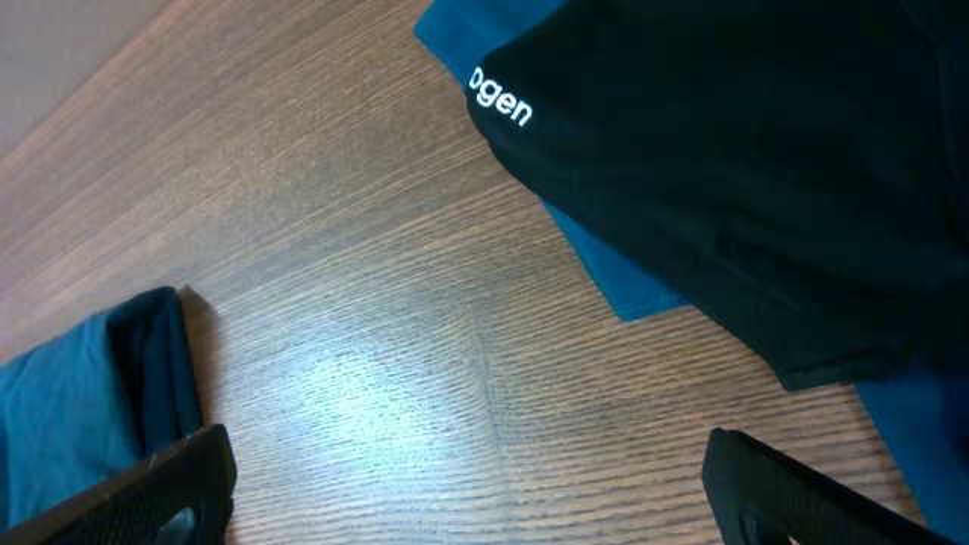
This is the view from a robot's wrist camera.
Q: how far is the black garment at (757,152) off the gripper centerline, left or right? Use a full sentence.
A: Seen from the wrist camera, the black garment at (757,152) is offset from the fingertips by 3.1 inches right.
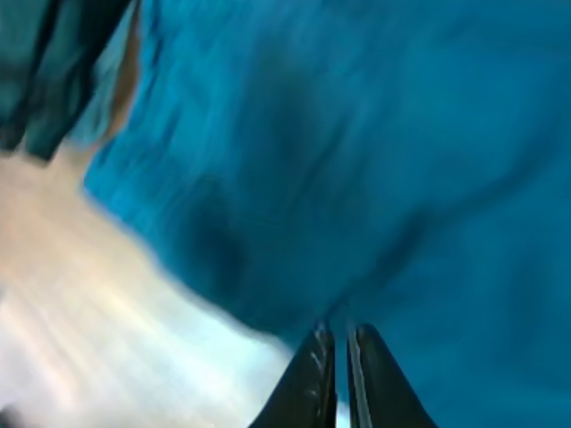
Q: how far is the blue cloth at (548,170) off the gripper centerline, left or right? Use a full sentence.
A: Seen from the wrist camera, the blue cloth at (548,170) is offset from the fingertips by 3.6 inches right.
